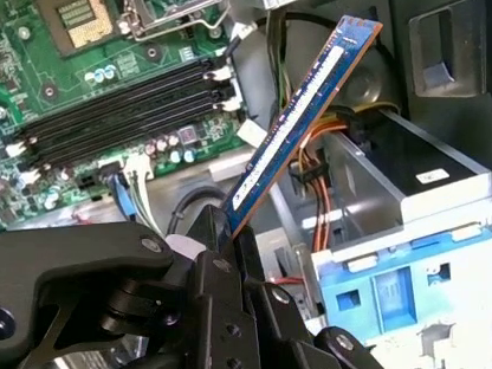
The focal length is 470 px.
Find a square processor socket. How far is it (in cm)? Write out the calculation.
Pixel: (70, 1)
Opposite edges: (45, 23), (103, 0)
Size in the image = √((103 − 45)² + (23 − 0)²) = 62 px
Real size ≈ 4.0 cm
Depth = focal length × real size / size in the image = 470 × 4.0 / 62 = 30.3 cm
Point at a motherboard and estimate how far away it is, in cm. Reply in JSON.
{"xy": [18, 84], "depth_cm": 31.6}
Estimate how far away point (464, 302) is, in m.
0.228
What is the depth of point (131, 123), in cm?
32.6
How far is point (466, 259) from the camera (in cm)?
21.7
